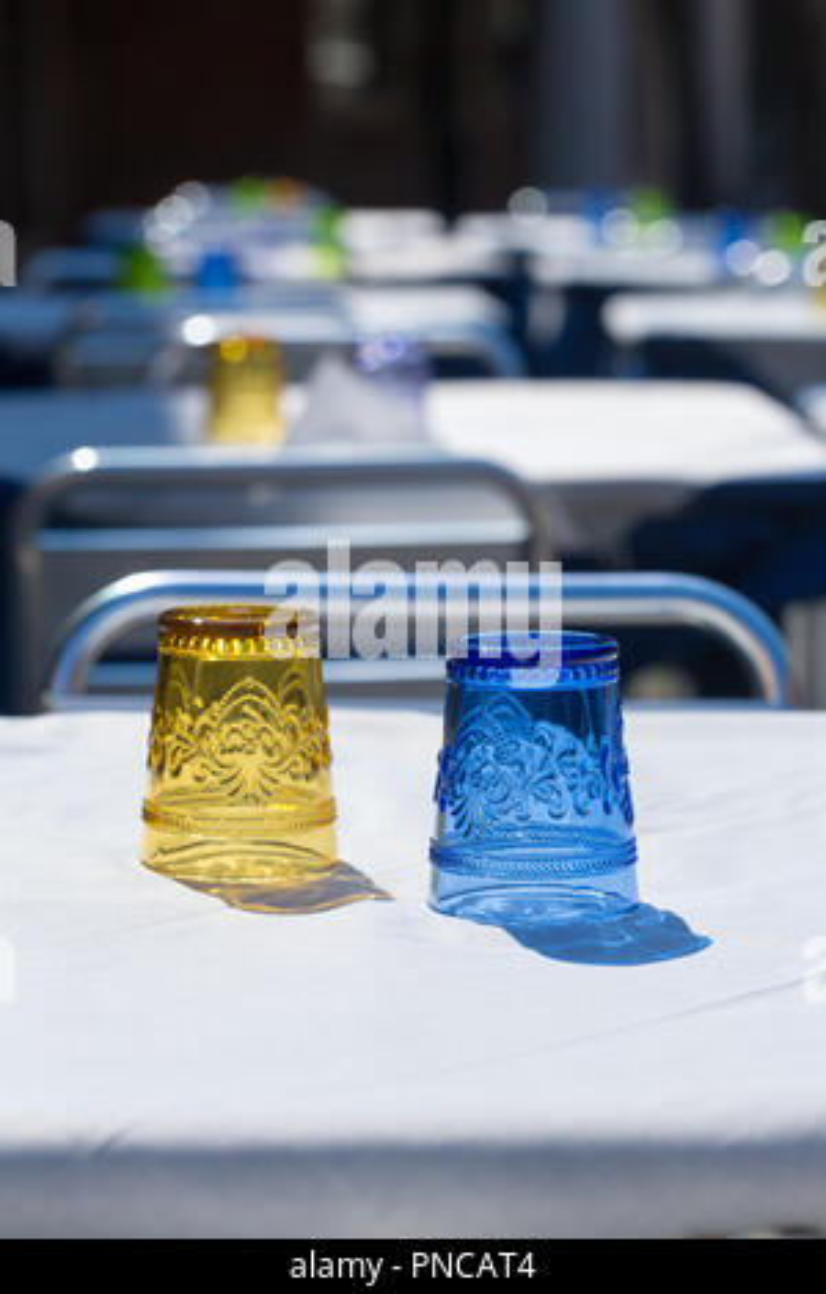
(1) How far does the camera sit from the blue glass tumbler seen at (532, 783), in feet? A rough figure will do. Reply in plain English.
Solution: Looks like 5 feet.
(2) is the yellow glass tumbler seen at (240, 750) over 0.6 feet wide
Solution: No.
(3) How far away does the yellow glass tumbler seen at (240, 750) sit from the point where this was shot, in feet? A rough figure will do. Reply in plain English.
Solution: Looks like 5 feet.
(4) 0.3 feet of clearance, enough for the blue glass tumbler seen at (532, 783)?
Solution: Yes.
